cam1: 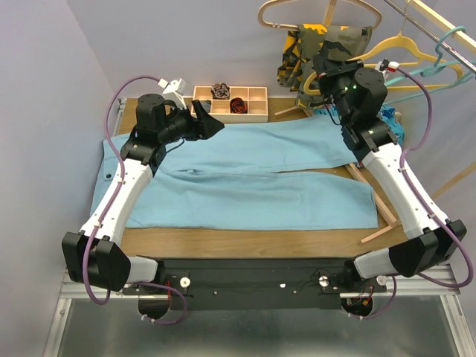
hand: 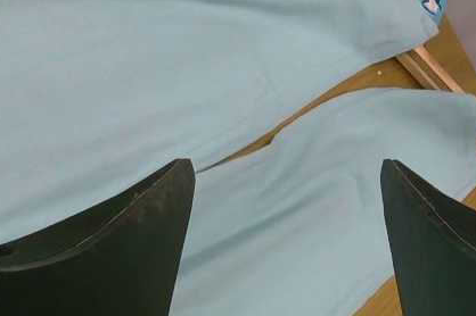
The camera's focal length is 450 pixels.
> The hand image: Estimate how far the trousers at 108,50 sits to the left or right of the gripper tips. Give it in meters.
Something like 0.184 metres to the left.
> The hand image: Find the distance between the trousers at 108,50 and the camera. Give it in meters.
Its depth is about 0.430 metres.
